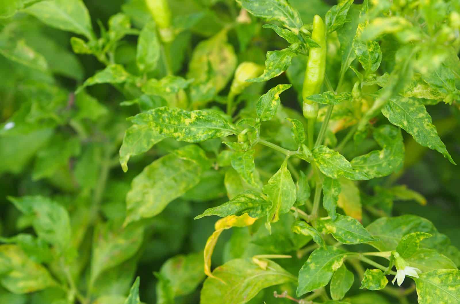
Q1. The green chili pepper at (314,68) — how wide is it in reality in cm? Answer in a sentence.
A1. The real width of the green chili pepper at (314,68) is roughly 0.9 cm.

Q2. How much length does the green chili pepper at (314,68) have in cm? Answer in a sentence.
A2. The longest measurement of the green chili pepper at (314,68) is around 5.0 cm.

Q3. How much distance separates the camera from the green leaf at (185,124) in cm? Answer in a sentence.
A3. The distance between the lens and the green leaf at (185,124) is 32.0 cm.

